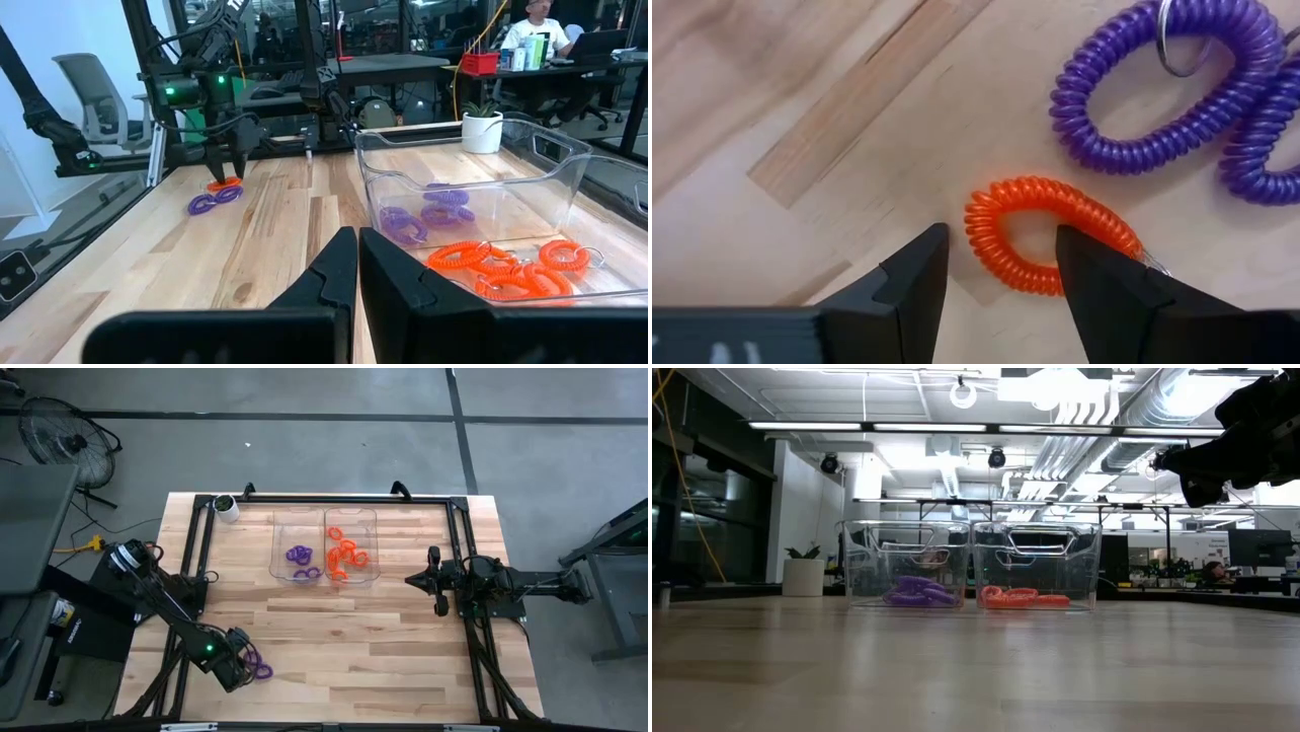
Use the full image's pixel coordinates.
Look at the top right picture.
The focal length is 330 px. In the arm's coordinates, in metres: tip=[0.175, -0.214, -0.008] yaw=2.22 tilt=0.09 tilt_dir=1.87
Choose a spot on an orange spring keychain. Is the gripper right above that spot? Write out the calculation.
Orange spring keychain: pixel (1045, 234)
Where the gripper would land: (1009, 242)
Error right in the picture ~ 0.013 m
Error up in the picture ~ 0.002 m
Picture right, in the arm's axes = (cos(yaw), sin(yaw)) = (cos(2.22), sin(2.22)) = (-0.605, 0.797)
Picture up, in the arm's axes = (-sin(yaw), cos(yaw)) = (-0.797, -0.605)
Move = error right * picture right + error up * picture up = 0.013 * (-0.605, 0.797) + 0.002 * (-0.797, -0.605) = (-0.009, 0.009) m
New position = tip + move = (0.175, -0.214) + (-0.009, 0.009) = (0.166, -0.205) m
Distance to move = sqrt((-0.009)**2 + 0.009**2) = 0.013 m
Lined up (within 0.02 m)? 0.013 < 0.02, so yes
